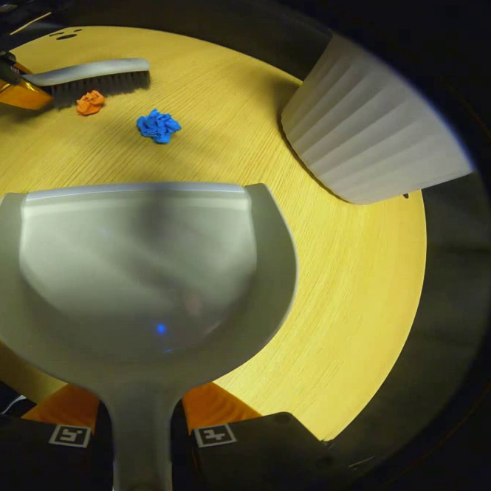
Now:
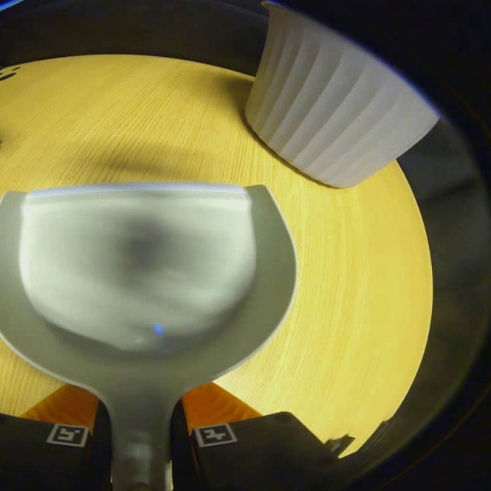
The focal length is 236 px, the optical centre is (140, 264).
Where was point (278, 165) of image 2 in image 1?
[295, 165]
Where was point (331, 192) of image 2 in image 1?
[338, 203]
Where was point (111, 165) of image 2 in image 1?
[136, 139]
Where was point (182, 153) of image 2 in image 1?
[206, 136]
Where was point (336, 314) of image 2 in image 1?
[305, 318]
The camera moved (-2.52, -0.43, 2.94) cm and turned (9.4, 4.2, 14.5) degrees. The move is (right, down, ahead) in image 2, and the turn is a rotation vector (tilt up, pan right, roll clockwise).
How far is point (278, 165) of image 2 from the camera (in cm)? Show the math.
Same point in image 1: (295, 165)
Lens distortion: too large to triangulate
Depth ≈ 22.4 cm
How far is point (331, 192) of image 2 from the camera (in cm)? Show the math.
Same point in image 1: (338, 203)
Lens distortion: too large to triangulate
Depth ≈ 21.7 cm
